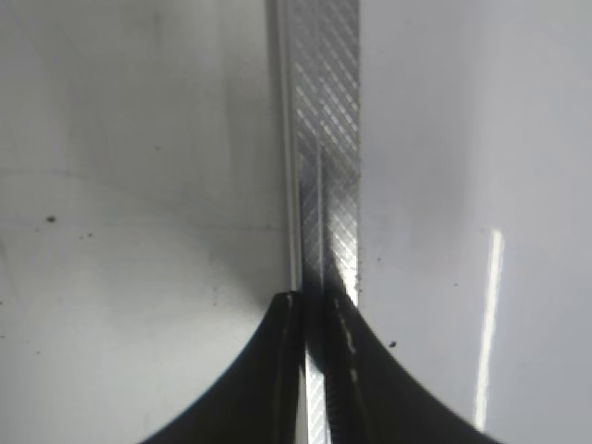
- What's the camera's distance to the spot at pixel (129, 173)?
1. 0.070 m 2. 0.113 m
- 2.
- In this picture, how far from the camera is the spot at pixel (65, 71)?
1. 0.785 m 2. 0.400 m 3. 0.104 m 4. 0.204 m
- 3.
- Camera distance of the spot at pixel (295, 267)?
1. 0.065 m 2. 0.125 m 3. 0.034 m
- 2.
- Need to know if the spot at pixel (58, 146) is further from the camera than the spot at pixel (438, 247).
1. No 2. Yes
- 1.
